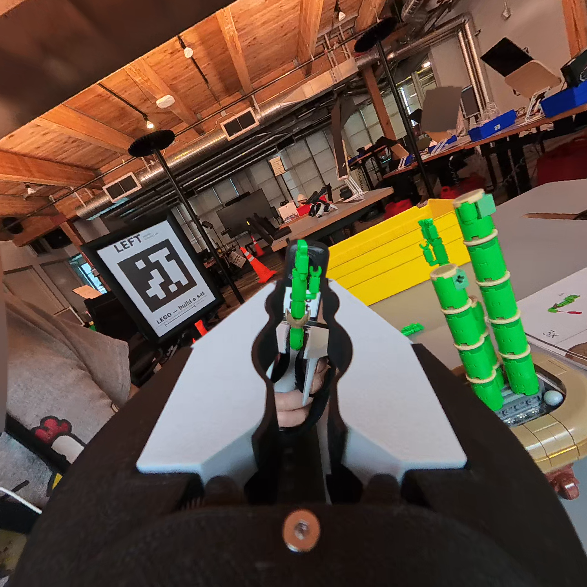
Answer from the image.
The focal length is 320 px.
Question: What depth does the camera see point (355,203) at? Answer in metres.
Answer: 1.847 metres.

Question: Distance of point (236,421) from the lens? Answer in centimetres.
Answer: 7.1 centimetres.

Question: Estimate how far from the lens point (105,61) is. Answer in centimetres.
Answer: 282.0 centimetres.

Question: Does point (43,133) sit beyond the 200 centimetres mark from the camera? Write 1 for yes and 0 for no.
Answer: 1

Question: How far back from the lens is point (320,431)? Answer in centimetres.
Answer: 34.0 centimetres.

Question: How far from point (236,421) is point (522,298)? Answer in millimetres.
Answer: 436 millimetres.

